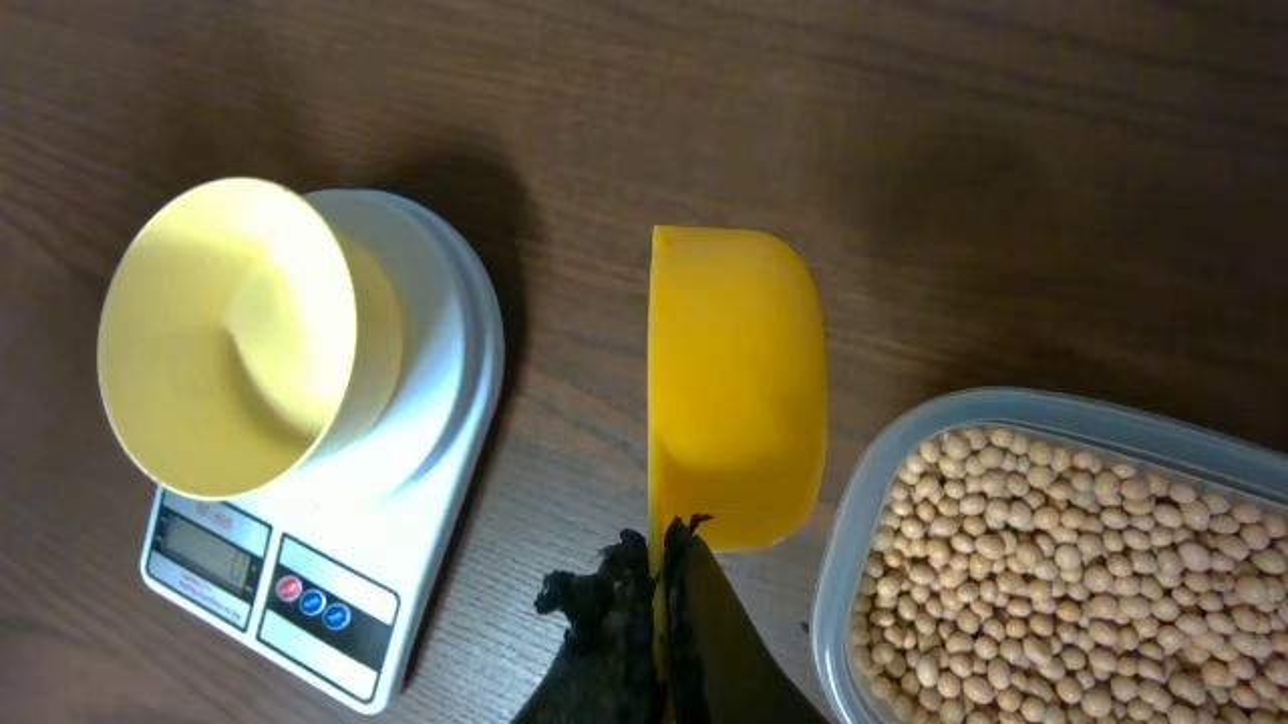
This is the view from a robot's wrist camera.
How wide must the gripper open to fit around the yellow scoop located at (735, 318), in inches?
1.2 in
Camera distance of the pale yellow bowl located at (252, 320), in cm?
28.5 cm
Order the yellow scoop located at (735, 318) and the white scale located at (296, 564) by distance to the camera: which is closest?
the yellow scoop
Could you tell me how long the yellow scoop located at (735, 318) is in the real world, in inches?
2.2 in
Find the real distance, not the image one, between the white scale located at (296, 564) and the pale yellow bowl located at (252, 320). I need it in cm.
11.1 cm
